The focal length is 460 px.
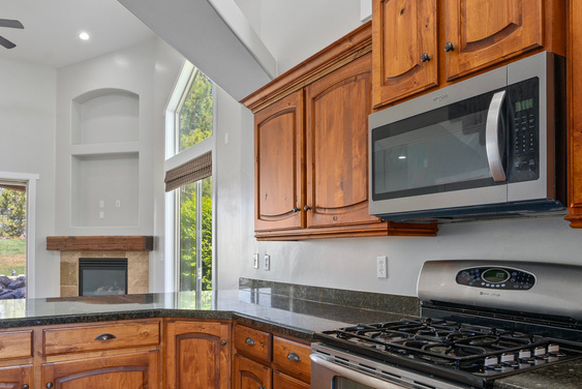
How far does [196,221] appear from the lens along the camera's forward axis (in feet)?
17.7

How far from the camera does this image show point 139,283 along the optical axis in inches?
253

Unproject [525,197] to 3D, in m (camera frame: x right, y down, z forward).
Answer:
(0.67, 0.01, 1.29)

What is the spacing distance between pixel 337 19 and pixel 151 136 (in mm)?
4427

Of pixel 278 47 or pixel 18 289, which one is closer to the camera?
pixel 278 47

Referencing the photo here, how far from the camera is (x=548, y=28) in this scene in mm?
1316

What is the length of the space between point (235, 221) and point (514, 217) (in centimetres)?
259

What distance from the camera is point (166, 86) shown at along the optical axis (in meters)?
6.39

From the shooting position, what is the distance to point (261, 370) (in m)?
2.06

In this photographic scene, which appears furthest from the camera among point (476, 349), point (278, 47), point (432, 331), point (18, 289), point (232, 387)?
point (18, 289)

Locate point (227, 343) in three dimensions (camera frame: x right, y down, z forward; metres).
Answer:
(-0.33, 0.80, 2.37)

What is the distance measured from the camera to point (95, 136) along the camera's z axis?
7263 mm

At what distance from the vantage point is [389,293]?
223 cm

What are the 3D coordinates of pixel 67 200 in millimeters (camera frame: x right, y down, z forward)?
(-3318, 126, 7048)

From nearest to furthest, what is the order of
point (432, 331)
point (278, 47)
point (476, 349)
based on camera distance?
point (476, 349) < point (432, 331) < point (278, 47)

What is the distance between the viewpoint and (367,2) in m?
2.52

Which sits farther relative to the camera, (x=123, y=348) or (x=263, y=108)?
(x=263, y=108)

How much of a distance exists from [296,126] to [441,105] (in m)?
1.05

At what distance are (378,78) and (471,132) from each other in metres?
0.53

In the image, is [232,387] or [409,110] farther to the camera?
[232,387]

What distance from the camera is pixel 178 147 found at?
20.2ft

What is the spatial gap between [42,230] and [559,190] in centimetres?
717

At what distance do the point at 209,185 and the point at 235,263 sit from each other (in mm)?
1359
